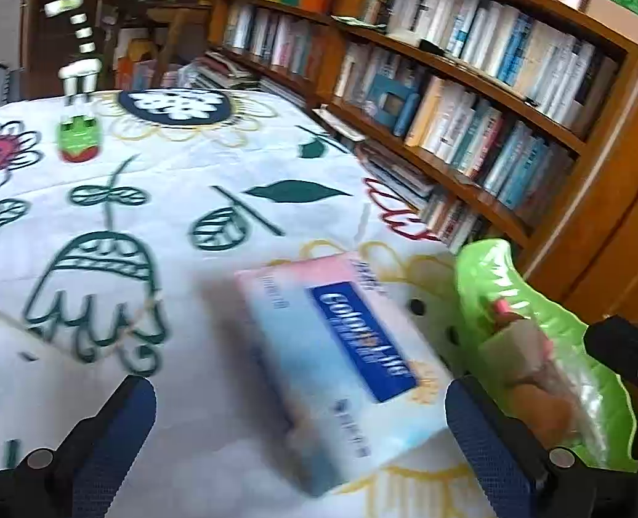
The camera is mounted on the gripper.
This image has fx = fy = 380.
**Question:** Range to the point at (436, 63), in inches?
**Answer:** About 32.4 in

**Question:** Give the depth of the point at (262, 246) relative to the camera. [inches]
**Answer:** About 11.6 in

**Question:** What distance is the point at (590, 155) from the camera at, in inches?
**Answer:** About 23.7 in

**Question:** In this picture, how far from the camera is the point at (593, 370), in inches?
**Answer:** About 10.7 in

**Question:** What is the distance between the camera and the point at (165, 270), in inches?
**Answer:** About 9.7 in

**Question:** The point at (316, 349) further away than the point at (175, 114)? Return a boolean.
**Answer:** False

